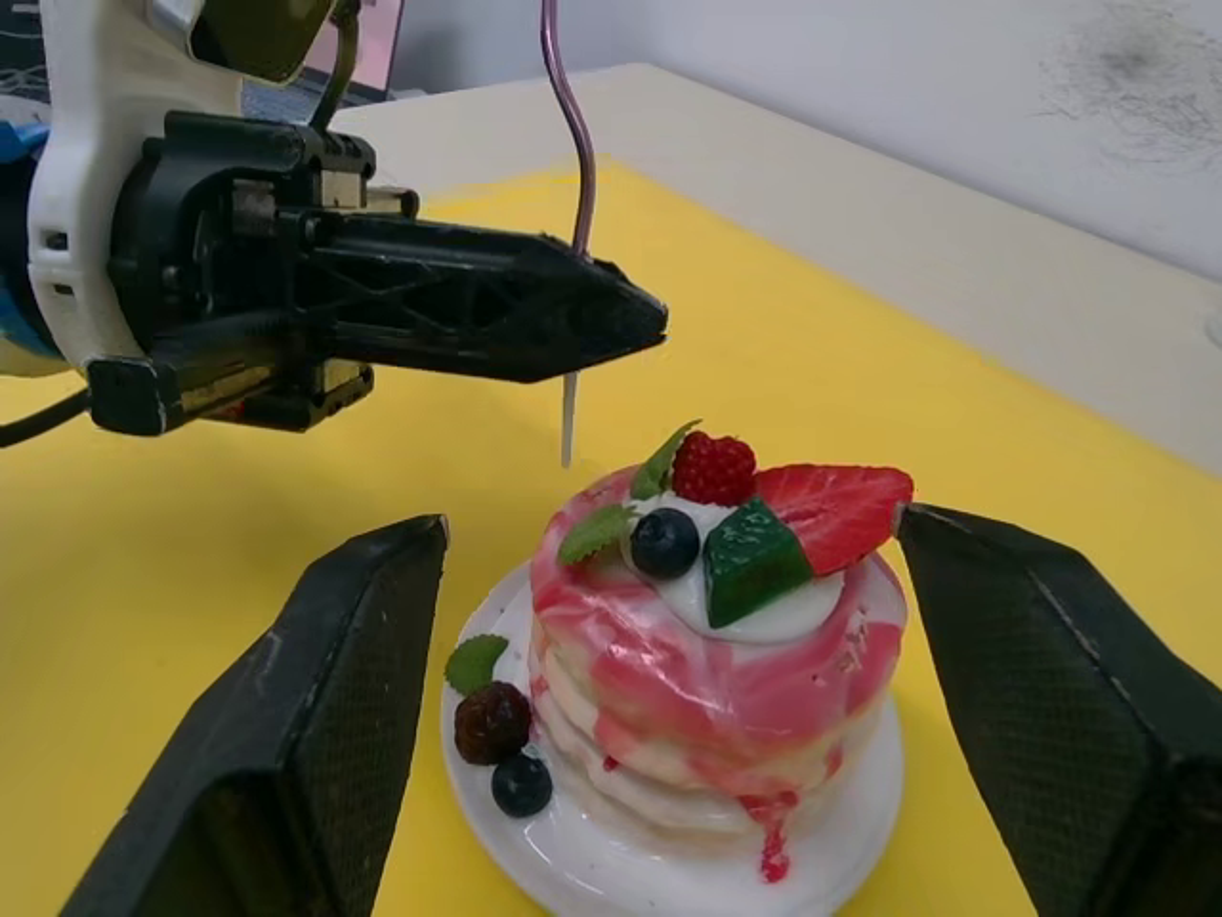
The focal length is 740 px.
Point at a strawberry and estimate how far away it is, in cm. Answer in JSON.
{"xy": [837, 507], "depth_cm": 15.4}
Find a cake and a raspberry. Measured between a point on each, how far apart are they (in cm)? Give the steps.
Cake: at (718, 619), depth ≈ 14.5 cm
Raspberry: at (715, 469), depth ≈ 16.1 cm
Difference across the image ≈ 2.9 cm
Depth difference = 16.1 - 14.5 = 1.6 cm
Total distance = sqrt(difference across the image^2 + depth difference^2) = sqrt(2.9^2 + 1.6^2) = 3.3 cm
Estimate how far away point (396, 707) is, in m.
0.081
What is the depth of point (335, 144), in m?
0.158
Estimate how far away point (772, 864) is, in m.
0.167
